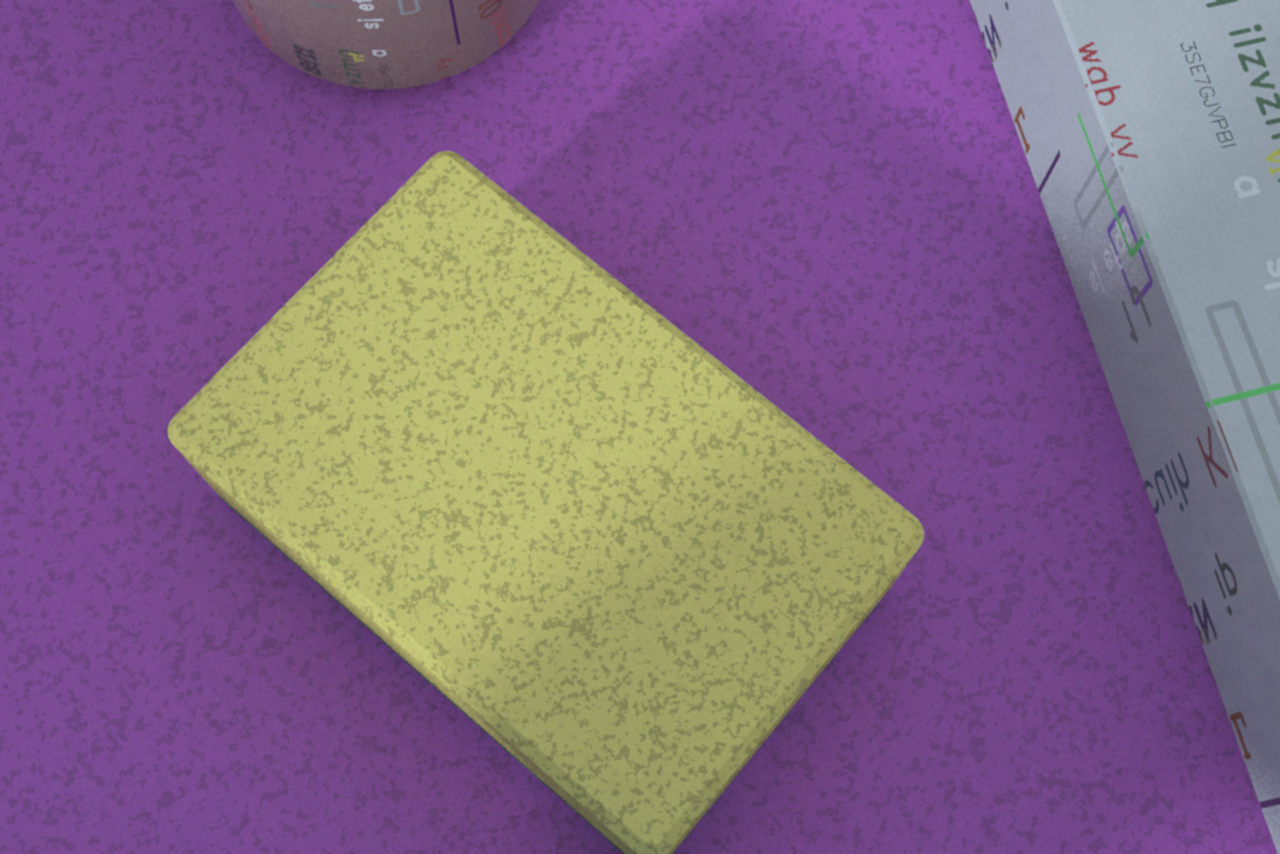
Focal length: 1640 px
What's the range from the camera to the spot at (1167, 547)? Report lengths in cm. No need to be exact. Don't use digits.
Thirty-one centimetres.

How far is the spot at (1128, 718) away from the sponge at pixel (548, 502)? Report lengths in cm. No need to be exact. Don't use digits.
Eleven centimetres.

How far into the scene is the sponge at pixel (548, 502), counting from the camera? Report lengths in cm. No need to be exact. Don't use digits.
Twenty-seven centimetres.

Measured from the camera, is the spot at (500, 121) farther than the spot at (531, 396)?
Yes.

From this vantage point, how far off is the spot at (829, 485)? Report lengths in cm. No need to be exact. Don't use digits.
Twenty-seven centimetres.

